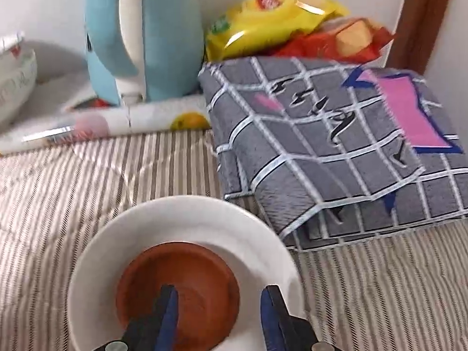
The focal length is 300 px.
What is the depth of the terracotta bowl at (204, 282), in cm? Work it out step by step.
Actual size ≈ 6.9 cm
Edges: (129, 264), (231, 330)
Size in pixels = √((231 - 129)² + (330 - 264)²) = 121 px
Distance = focal length · actual size / size in pixels = 300 · 6.9 / 121 = 17.1 cm
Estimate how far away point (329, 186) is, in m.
0.191
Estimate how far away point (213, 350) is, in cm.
15.8
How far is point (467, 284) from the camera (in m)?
0.203
